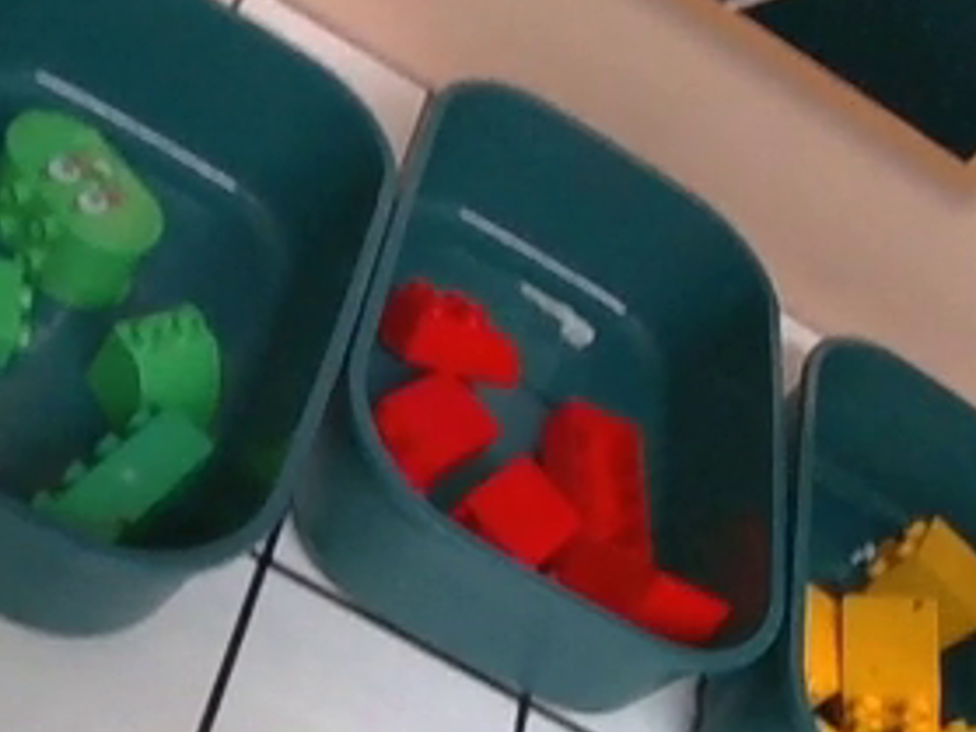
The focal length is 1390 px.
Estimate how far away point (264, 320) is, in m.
0.500
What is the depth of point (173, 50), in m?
0.506
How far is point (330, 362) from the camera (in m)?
0.411
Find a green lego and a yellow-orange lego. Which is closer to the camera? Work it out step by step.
Green lego: pixel (68, 204), depth ≈ 44.5 cm
Yellow-orange lego: pixel (925, 565), depth ≈ 55.8 cm
Comparison: 44.5 < 55.8
Closer to the camera: green lego
